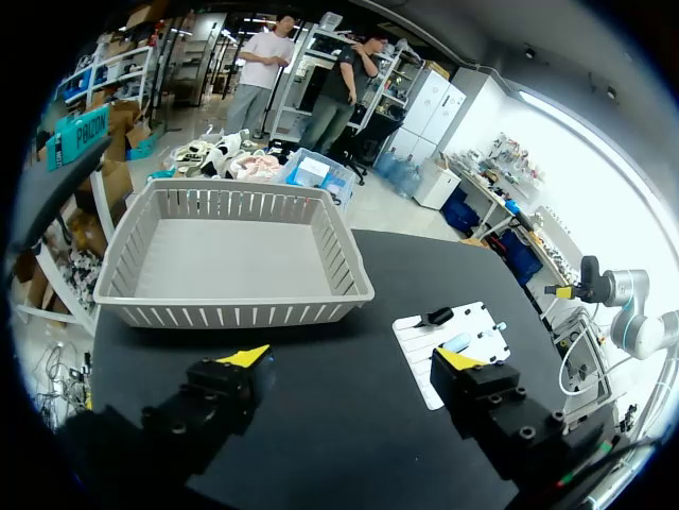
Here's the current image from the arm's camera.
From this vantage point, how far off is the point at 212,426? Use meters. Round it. ~0.05 meters
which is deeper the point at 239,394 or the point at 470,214 the point at 470,214
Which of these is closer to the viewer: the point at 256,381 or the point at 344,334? the point at 256,381
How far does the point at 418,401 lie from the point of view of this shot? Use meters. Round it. ~0.27 meters
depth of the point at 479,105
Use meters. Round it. ~2.53 meters
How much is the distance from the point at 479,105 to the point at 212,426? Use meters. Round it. ~4.21 meters
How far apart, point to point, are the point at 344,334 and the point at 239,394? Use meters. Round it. ~0.25 meters
